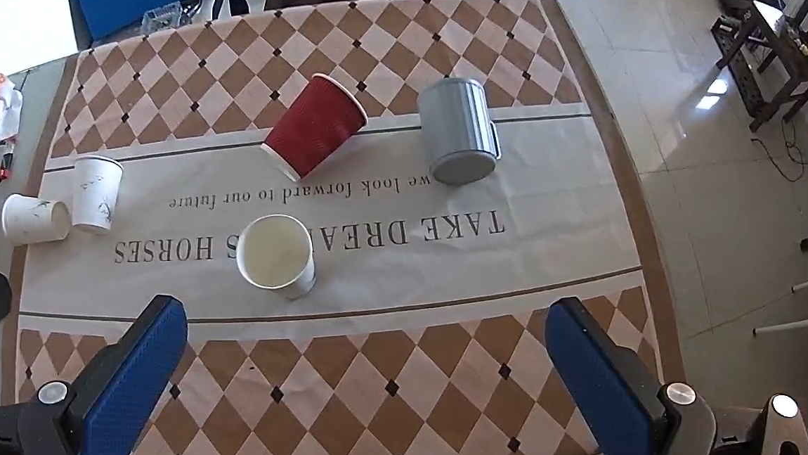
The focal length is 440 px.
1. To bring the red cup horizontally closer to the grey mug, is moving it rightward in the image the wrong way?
no
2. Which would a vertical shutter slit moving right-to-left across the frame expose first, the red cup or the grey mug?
the grey mug
